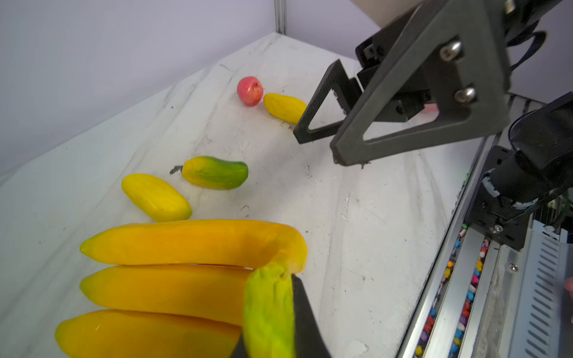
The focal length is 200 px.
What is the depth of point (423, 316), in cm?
25.4
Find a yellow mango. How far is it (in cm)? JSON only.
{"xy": [152, 194], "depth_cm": 31.0}
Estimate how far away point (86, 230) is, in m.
0.335
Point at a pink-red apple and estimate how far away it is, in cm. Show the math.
Location: (249, 87)
Edges: (238, 95), (262, 86)
Span in the image = sqrt((262 - 238)^2 + (95 - 86)^2) = 26 px
Real span ≈ 6.0 cm
Depth = focal length * real span / span in the image = 200 * 6.0 / 26 = 46.2 cm
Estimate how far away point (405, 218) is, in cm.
32.3
